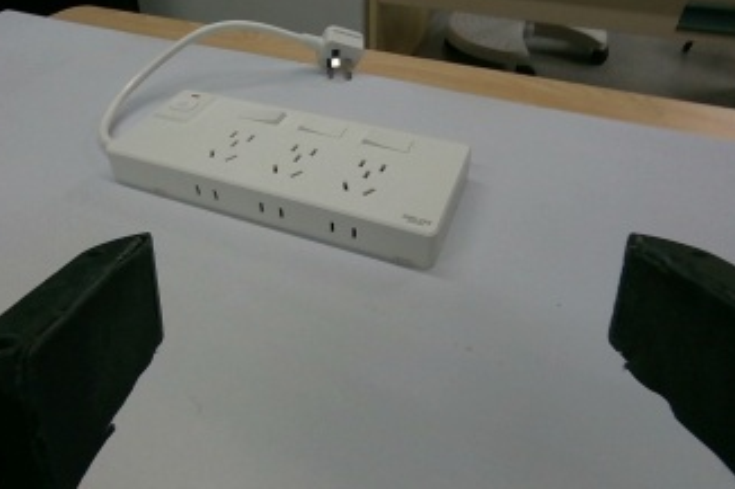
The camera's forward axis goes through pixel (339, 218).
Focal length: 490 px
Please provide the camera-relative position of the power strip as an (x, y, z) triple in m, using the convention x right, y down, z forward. (0.001, -0.020, 0.273)
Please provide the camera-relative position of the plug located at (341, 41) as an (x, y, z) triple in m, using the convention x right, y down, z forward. (0.002, -0.148, 0.409)
